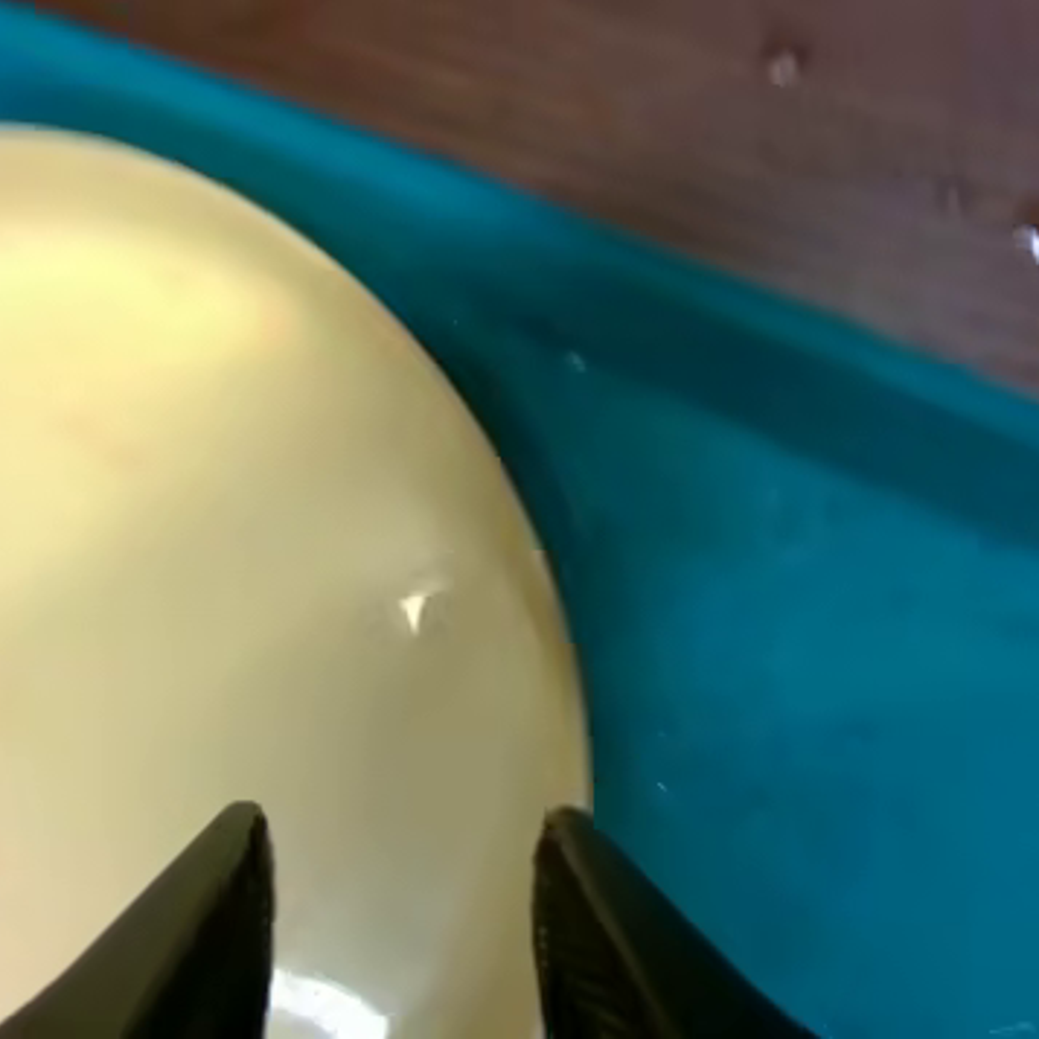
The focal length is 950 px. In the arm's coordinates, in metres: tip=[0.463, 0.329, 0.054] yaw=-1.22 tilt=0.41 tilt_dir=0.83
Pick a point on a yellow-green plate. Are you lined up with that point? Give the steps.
Yellow-green plate: at (59, 574)
Going straight down, the gripper lands at: (460, 728)
Error right in the picture: about -0.066 m
Error up in the picture: about 0.020 m
Picture right, in the arm's axes = (cos(yaw), sin(yaw)) = (cos(-1.22), sin(-1.22)) = (0.344, -0.939)
Picture up, in the arm's axes = (-sin(yaw), cos(yaw)) = (0.939, 0.344)
Move = error right * picture right + error up * picture up = -0.066 * (0.344, -0.939) + 0.020 * (0.939, 0.344) = (-0.004, 0.069) m
Goal = tip + move = (0.463, 0.329) + (-0.004, 0.069) = (0.459, 0.398) m
Length of the move = sqrt((-0.004)^2 + 0.069^2) = 0.069 m
Lined up (within 0.02 m)? 0.069 >= 0.02, so no
